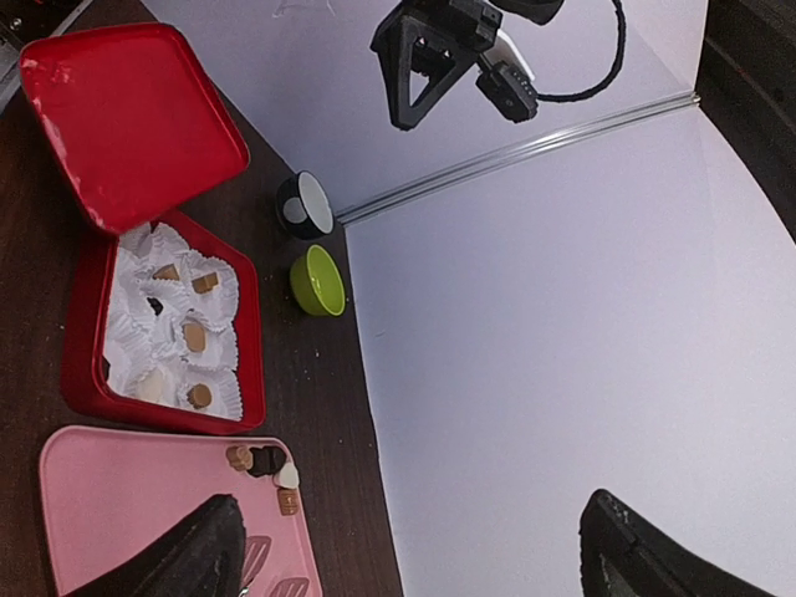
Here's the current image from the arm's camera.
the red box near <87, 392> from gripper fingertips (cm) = 24.8
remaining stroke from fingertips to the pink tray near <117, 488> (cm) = 10.1
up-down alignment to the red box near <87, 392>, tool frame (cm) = down by 6.0
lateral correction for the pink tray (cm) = left by 21.6
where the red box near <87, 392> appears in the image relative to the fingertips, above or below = above
